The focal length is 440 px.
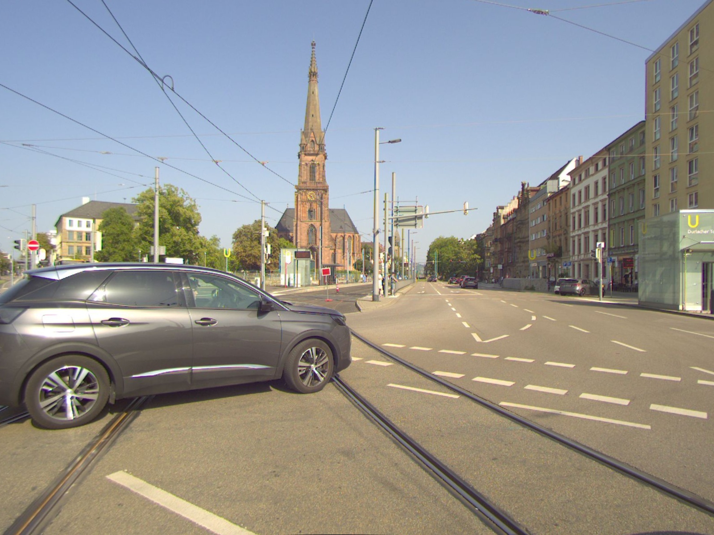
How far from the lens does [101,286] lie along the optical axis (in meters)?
4.25

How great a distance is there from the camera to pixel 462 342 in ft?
27.3

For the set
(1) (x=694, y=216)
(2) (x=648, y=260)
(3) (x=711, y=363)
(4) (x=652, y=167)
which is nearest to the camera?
(3) (x=711, y=363)

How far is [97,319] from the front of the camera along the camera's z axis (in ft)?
13.9

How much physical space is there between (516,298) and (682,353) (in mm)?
12840

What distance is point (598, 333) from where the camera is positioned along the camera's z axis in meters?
9.35

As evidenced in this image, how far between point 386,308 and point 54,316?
38.8ft

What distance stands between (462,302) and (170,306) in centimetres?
1436

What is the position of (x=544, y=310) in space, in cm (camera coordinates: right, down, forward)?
(606, 134, 1451)

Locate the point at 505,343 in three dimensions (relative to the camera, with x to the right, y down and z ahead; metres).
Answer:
(2.64, 1.31, 7.94)

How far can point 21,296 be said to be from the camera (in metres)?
3.98

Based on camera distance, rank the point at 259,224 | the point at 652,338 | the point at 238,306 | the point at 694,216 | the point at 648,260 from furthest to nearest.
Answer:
1. the point at 259,224
2. the point at 648,260
3. the point at 694,216
4. the point at 652,338
5. the point at 238,306

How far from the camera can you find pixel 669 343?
806 centimetres

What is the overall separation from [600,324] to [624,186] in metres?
47.3

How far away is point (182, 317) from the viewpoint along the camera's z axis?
185 inches

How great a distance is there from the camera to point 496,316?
42.2 ft

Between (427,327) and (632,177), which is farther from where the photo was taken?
(632,177)

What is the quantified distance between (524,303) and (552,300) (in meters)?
2.75

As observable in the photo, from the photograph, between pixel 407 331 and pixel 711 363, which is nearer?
pixel 711 363

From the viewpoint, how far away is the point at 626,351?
7.38m

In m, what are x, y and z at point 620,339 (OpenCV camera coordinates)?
(5.01, 1.31, 8.54)

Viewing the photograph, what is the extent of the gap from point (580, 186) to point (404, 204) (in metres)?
43.5

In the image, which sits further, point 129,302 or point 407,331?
point 407,331
